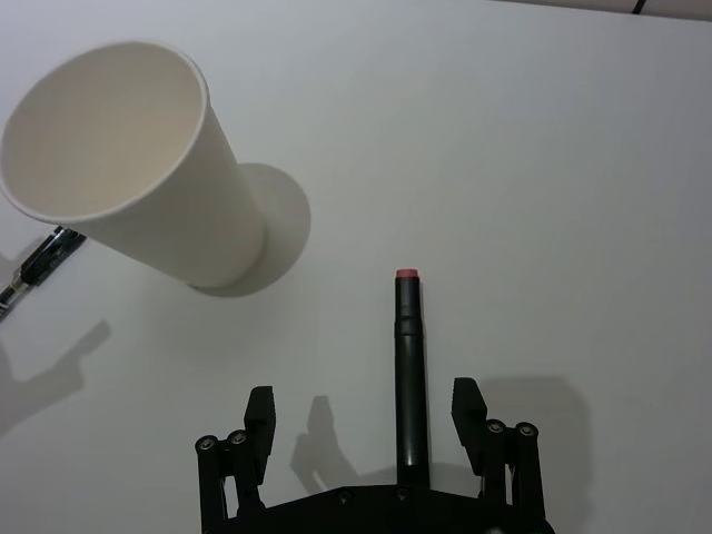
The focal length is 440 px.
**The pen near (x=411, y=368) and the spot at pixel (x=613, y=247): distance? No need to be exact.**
0.13 meters

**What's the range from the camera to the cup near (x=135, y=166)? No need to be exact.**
Roughly 0.23 meters from the viewpoint.

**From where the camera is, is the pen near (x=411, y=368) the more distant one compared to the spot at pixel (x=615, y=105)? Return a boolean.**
false

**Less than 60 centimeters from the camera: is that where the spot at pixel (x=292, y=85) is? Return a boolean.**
true

